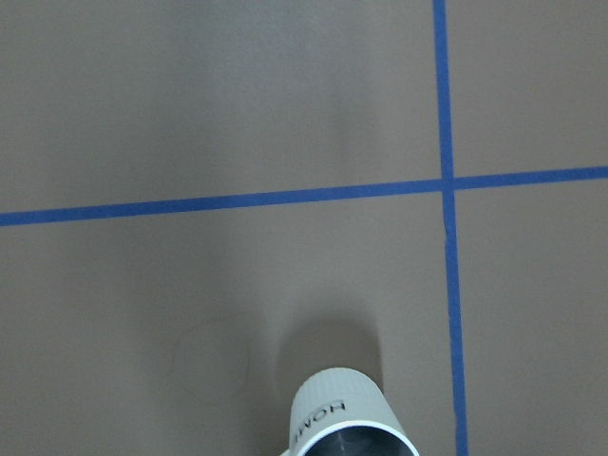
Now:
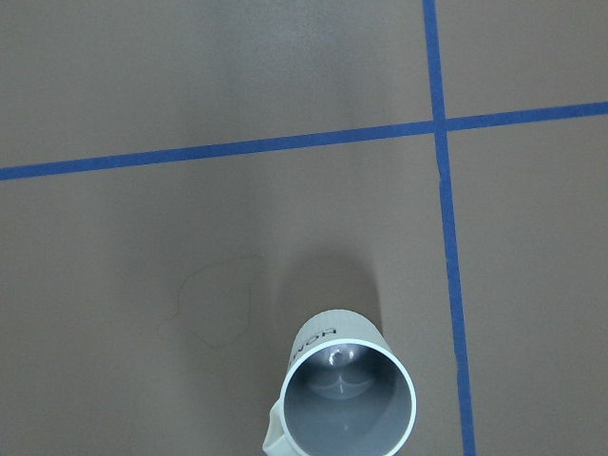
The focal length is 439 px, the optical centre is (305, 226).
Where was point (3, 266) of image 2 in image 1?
out of view
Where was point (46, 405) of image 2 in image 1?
[9, 434]
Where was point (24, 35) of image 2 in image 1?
out of view
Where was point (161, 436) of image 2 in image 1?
out of view
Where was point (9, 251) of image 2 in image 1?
out of view
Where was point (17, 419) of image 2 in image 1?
out of view
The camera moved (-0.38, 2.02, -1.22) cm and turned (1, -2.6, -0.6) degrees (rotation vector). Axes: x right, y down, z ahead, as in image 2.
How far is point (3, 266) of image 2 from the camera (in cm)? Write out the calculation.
Same point in image 1: out of view, so can't triangulate
Depth by eye: about 36.9 cm
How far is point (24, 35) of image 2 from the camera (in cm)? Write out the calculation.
Same point in image 1: out of view, so can't triangulate
Depth by eye: about 36.1 cm
